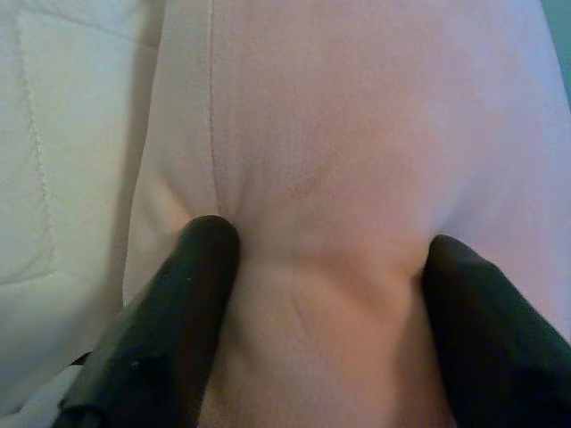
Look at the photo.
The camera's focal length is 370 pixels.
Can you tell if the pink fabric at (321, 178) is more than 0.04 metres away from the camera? Yes
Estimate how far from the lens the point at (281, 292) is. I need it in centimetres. About 8.0 centimetres.
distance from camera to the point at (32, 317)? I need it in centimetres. That's 10.9 centimetres.
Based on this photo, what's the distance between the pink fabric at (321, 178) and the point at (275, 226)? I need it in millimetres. Best guess: 17 millimetres.
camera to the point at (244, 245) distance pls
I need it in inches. 3.8 inches from the camera.
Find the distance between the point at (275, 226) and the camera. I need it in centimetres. The depth is 9.0 centimetres.
